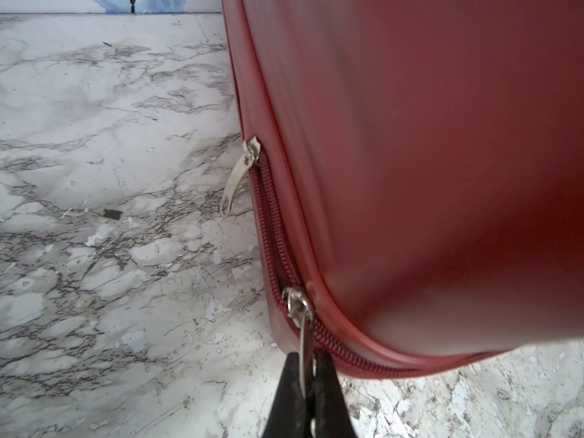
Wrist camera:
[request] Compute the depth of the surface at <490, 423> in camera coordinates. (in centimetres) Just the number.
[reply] 20.8
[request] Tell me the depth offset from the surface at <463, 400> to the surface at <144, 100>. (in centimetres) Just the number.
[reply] 8.1
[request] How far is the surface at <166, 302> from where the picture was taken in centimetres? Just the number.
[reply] 20.3
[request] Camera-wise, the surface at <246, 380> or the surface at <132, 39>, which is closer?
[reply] surface at <246, 380>
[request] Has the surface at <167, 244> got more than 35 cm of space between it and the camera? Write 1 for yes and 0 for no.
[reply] 0
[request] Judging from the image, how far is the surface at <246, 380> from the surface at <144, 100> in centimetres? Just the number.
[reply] 29.7
